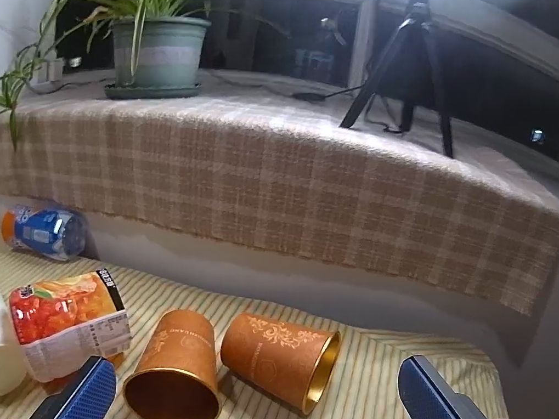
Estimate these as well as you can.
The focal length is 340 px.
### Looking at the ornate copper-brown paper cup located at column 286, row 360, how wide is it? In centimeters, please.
5.8 cm.

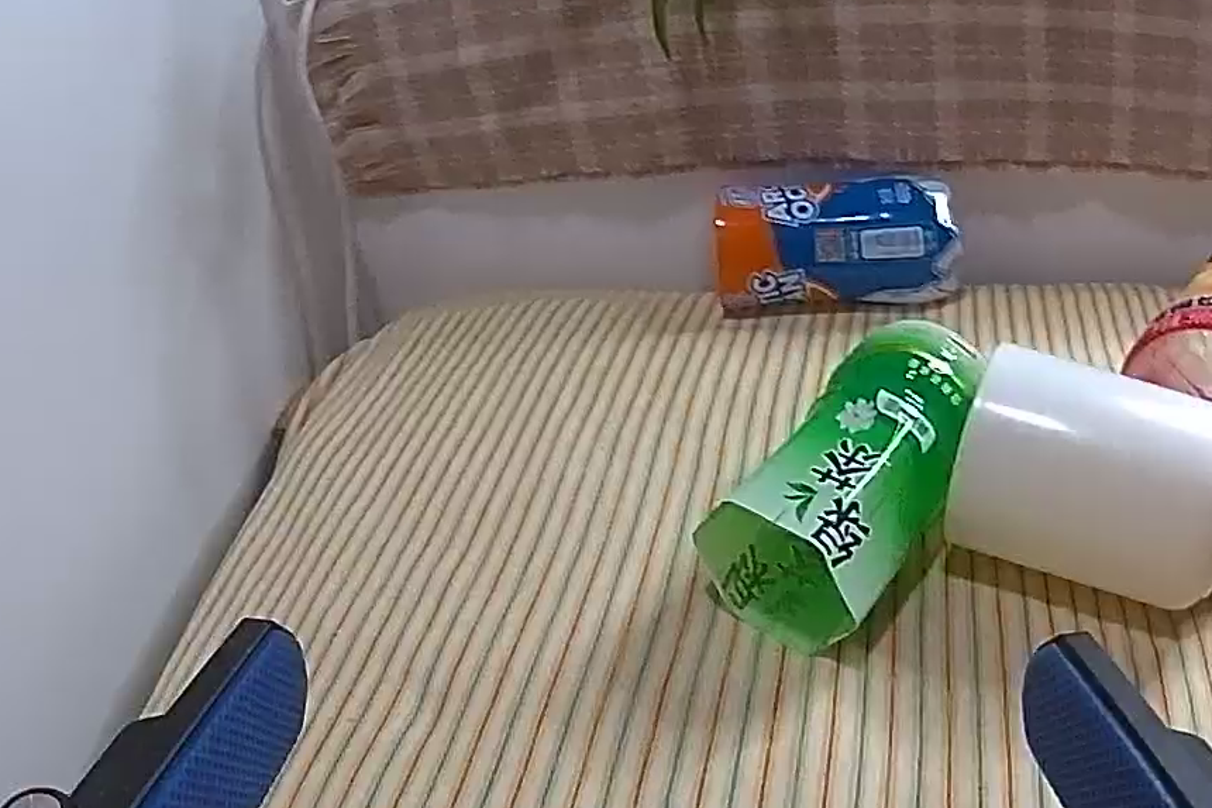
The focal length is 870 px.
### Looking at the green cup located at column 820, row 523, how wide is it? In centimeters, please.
5.3 cm.

